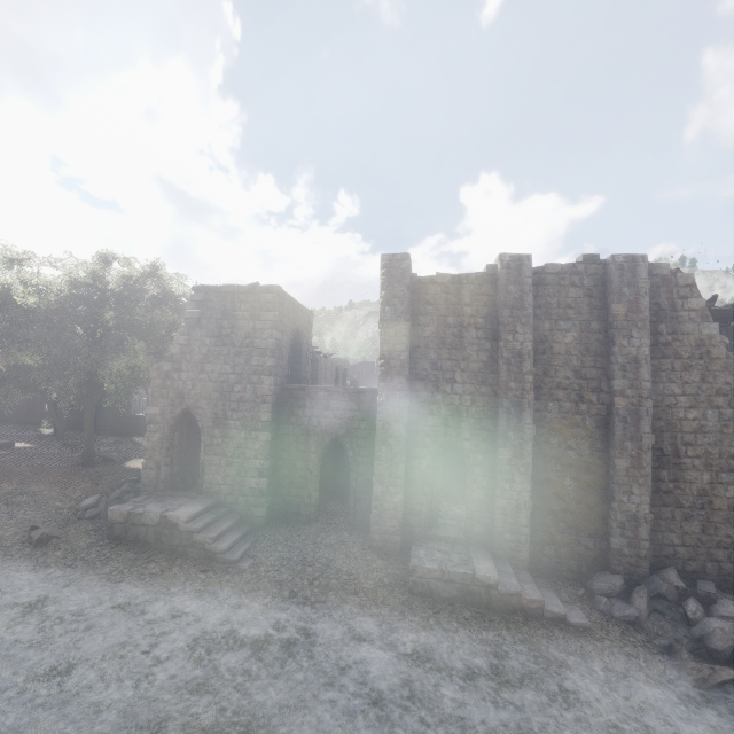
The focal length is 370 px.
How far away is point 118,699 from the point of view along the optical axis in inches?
348

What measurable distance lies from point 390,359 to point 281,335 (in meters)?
5.49

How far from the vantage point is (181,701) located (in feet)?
29.3

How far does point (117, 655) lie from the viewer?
9.97 metres

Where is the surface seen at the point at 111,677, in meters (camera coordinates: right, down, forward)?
(-6.51, 7.91, 9.36)

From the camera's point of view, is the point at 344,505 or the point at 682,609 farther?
the point at 344,505

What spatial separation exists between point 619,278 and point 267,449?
16204mm

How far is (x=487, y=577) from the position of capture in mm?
12672

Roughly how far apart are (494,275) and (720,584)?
47.1ft

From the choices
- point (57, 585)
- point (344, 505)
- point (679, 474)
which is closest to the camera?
point (57, 585)

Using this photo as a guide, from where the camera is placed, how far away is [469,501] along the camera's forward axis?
15242 mm

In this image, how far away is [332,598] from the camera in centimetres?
1270

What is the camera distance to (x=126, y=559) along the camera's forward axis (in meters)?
13.6

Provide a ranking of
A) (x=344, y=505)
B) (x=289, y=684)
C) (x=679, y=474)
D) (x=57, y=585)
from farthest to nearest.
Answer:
1. (x=344, y=505)
2. (x=679, y=474)
3. (x=57, y=585)
4. (x=289, y=684)

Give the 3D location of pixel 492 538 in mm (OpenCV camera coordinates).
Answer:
(5103, 6968, 14914)

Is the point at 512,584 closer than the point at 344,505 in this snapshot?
Yes

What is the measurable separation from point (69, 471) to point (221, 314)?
482 inches

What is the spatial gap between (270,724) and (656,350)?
1741cm

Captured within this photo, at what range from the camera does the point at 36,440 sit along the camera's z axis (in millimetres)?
25719

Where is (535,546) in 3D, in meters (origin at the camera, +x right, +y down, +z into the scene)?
(6.70, 7.16, 14.63)

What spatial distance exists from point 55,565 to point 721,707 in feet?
68.4

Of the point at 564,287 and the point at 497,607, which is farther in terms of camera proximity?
the point at 564,287

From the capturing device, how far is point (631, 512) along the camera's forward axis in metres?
13.9
